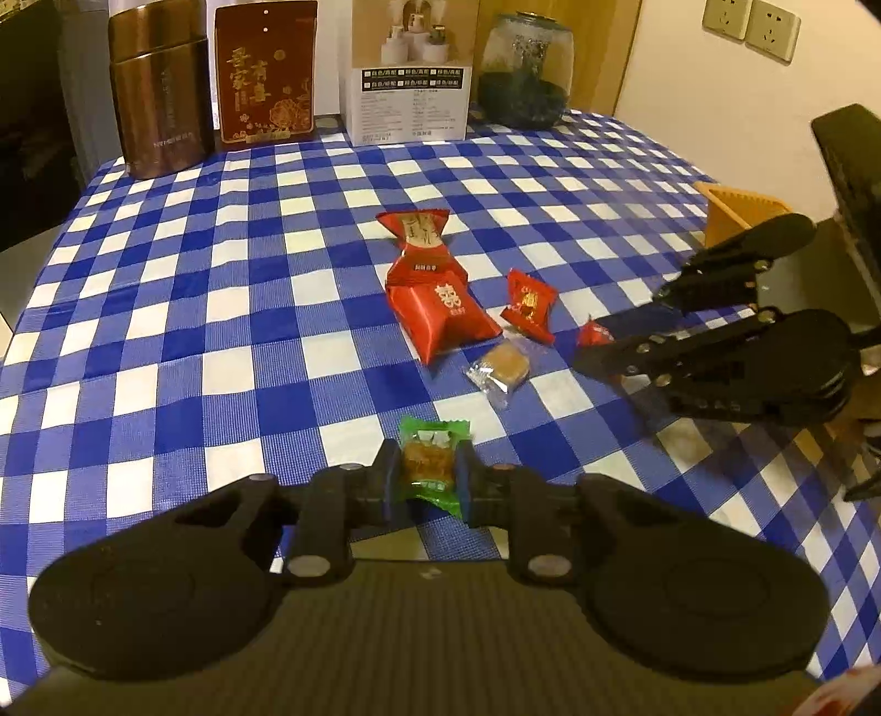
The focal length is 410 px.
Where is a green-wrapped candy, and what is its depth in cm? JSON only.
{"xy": [431, 461], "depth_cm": 14.3}
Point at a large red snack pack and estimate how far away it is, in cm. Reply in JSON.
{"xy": [443, 309], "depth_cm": 20.2}
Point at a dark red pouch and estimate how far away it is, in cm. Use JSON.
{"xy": [266, 68], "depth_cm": 32.7}
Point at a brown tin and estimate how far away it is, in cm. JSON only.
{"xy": [161, 88], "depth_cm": 28.0}
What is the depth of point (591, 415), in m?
0.200
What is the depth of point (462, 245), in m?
0.289
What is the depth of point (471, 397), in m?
0.200
